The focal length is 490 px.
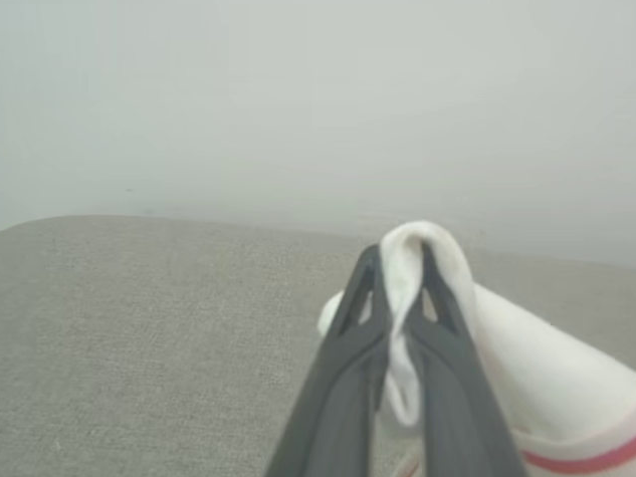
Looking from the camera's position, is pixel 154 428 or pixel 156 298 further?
pixel 156 298

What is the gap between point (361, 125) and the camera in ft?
2.050

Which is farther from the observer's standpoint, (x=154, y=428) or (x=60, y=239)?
(x=60, y=239)

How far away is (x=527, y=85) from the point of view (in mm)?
558

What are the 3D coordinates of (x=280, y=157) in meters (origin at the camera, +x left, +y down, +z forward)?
(0.047, -0.108, 0.668)

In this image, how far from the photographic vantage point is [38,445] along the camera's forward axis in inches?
12.10

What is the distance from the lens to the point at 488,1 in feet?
1.713

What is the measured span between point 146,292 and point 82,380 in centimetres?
9.3

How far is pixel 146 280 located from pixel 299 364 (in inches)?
6.53

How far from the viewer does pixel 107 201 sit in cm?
75.5

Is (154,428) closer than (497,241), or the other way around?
(154,428)

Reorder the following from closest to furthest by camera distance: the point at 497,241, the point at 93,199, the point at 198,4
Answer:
the point at 198,4
the point at 497,241
the point at 93,199

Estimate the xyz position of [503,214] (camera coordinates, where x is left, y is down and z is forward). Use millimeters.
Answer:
(-254, -34, 649)

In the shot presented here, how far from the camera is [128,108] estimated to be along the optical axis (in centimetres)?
67.5

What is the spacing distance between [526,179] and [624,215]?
0.154 metres

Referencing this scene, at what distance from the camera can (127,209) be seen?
0.754 metres

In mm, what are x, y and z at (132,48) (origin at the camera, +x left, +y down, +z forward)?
(219, -229, 633)

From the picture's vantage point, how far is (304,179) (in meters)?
0.679

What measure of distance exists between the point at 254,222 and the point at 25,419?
43.1 centimetres

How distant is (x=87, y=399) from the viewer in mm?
334

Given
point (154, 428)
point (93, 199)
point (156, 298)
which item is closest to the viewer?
point (154, 428)

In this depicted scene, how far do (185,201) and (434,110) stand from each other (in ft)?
1.199

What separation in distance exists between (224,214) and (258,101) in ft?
0.566
